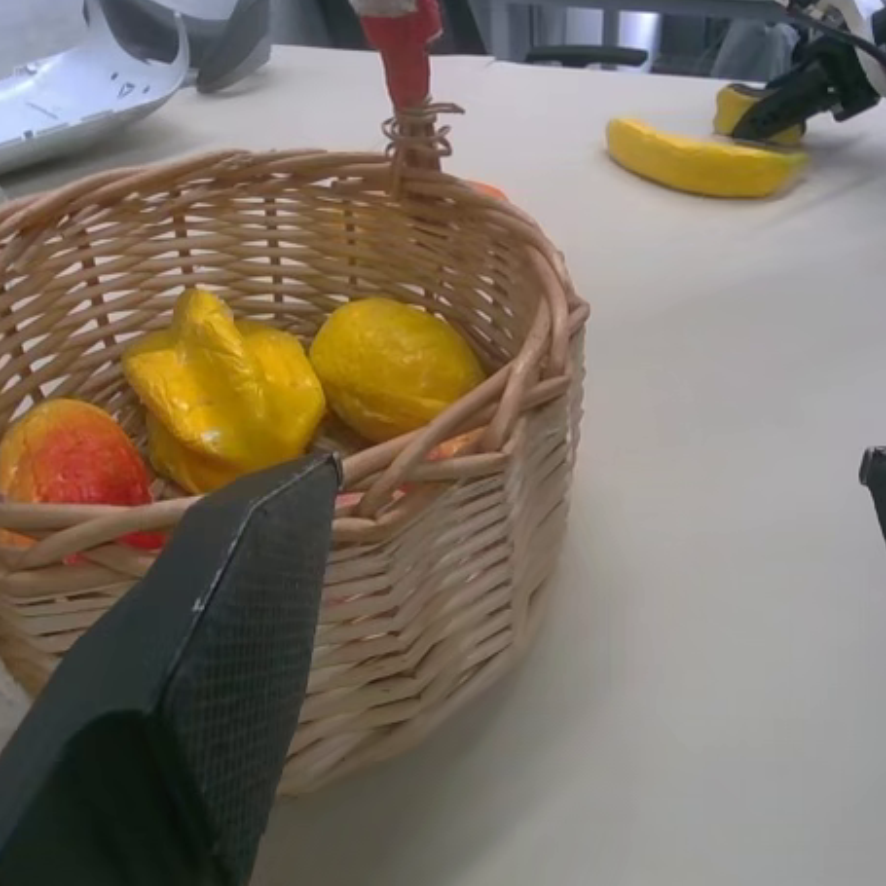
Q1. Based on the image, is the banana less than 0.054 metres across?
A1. Yes

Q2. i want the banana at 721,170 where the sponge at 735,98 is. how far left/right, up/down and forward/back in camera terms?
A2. Right: 0.026 metres, up: 0.074 metres, forward: 0.057 metres

